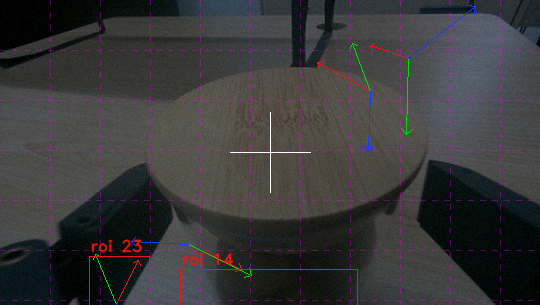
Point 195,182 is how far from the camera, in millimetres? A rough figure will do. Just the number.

55

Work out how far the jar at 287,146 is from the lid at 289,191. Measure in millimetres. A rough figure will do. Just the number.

14

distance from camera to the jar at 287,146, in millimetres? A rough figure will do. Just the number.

63

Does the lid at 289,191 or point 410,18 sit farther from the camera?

point 410,18

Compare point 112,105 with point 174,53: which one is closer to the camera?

point 112,105

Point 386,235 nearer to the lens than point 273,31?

yes

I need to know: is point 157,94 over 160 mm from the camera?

yes

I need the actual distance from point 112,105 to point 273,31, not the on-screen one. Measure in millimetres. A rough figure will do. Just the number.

304

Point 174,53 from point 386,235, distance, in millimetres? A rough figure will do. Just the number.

397

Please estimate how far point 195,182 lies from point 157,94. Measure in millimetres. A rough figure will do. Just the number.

274

